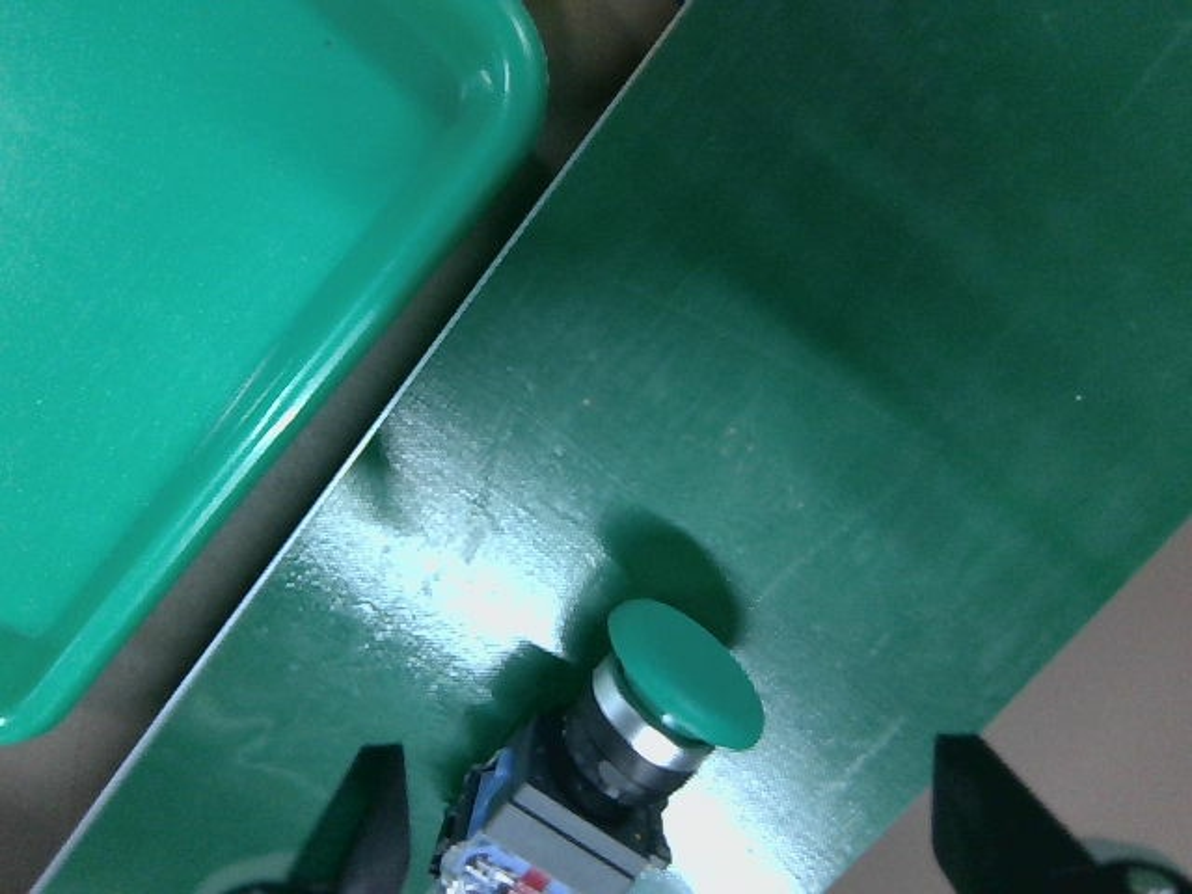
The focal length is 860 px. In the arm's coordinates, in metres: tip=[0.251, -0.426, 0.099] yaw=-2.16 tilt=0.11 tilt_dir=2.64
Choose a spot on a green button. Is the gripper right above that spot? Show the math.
Green button: at (643, 732)
Spot straight below the gripper: (661, 736)
Gap right in the image ≈ -0.003 m
Gap up in the image ≈ 0.001 m
Image right, in the arm's axes = (cos(yaw), sin(yaw)) = (cos(-2.16), sin(-2.16)) = (-0.556, -0.831)
Image up, in the arm's axes = (-sin(yaw), cos(yaw)) = (0.831, -0.556)
Move = gap right * image right + gap up * image up = -0.003 * (-0.556, -0.831) + 0.001 * (0.831, -0.556) = (0.002, 0.002) m
New position = tip + move = (0.251, -0.426) + (0.002, 0.002) = (0.253, -0.424) m
Distance to move = sqrt(0.002^2 + 0.002^2) = 0.003 m
Lined up (within 0.02 m)? 0.003 < 0.02, so yes
